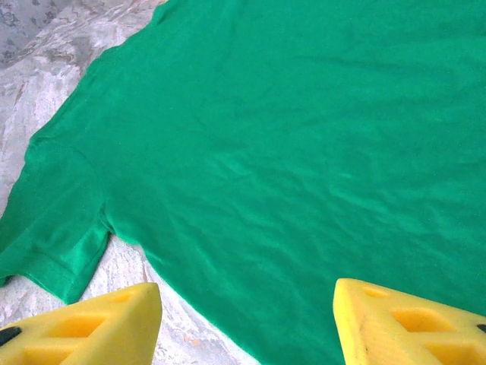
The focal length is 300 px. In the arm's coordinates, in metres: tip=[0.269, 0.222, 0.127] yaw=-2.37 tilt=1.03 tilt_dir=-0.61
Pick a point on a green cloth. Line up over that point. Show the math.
Green cloth: at (282, 148)
Going straight down, the gripper lands at: (300, 328)
Error right in the image ≈ 0.002 m
Error up in the image ≈ 0.132 m
Image right, in the arm's axes = (cos(yaw), sin(yaw)) = (cos(-2.37), sin(-2.37)) = (-0.717, -0.697)
Image up, in the arm's axes = (-sin(yaw), cos(yaw)) = (0.697, -0.717)
Move = error right * image right + error up * image up = 0.002 * (-0.717, -0.697) + 0.132 * (0.697, -0.717) = (0.091, -0.096) m
Goal = tip + move = (0.269, 0.222) + (0.091, -0.096) = (0.360, 0.126) m
Length of the move = sqrt(0.091^2 + (-0.096)^2) = 0.132 m
Already lined up (within 0.02 m)? 0.132 >= 0.02, so no
